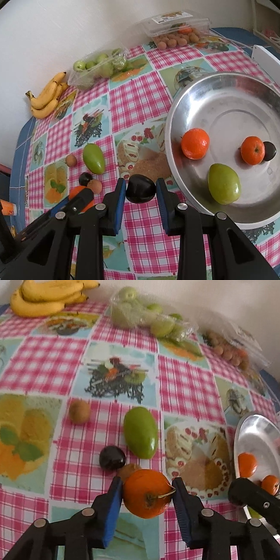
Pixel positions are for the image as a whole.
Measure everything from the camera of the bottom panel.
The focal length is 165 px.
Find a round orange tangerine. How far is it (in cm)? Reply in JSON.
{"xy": [146, 496], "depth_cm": 10.5}
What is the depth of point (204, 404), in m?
0.254
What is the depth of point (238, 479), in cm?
13.2
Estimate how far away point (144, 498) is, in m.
0.105
